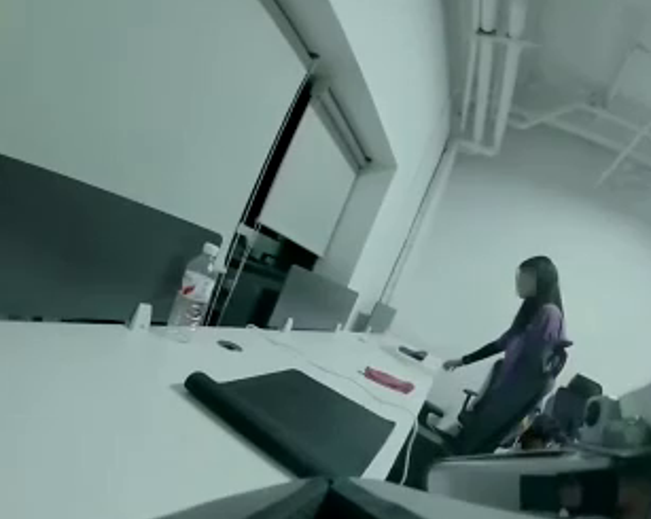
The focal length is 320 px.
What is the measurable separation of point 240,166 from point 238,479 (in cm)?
91.7

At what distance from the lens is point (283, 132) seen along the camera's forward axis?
50.71 inches

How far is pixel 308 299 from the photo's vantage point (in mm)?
1286

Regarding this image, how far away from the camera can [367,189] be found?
6.376ft

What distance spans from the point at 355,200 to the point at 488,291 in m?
1.810

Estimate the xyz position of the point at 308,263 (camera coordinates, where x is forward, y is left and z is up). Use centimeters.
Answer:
(193.6, 10.2, -2.4)

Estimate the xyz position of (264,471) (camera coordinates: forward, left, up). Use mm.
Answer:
(339, 79, -261)

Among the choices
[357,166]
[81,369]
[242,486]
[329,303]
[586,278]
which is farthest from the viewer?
[586,278]

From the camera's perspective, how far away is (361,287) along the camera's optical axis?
2.128 meters

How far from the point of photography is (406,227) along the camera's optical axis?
2.957 m

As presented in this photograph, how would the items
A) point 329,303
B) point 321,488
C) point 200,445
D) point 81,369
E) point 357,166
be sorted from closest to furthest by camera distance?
point 321,488
point 200,445
point 81,369
point 329,303
point 357,166

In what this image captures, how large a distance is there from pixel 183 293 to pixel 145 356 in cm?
17.2

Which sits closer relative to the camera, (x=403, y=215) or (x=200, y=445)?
(x=200, y=445)

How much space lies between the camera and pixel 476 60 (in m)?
2.122

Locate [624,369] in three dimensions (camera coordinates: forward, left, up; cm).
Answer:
(230.3, -292.2, -92.3)

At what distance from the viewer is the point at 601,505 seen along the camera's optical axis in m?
0.099

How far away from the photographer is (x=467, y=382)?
279.9 cm

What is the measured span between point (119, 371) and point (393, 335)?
9.562 ft

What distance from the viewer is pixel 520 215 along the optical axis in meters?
2.948

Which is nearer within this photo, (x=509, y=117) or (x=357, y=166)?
(x=357, y=166)

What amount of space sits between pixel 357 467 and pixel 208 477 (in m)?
0.246

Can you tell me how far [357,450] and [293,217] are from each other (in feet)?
3.840
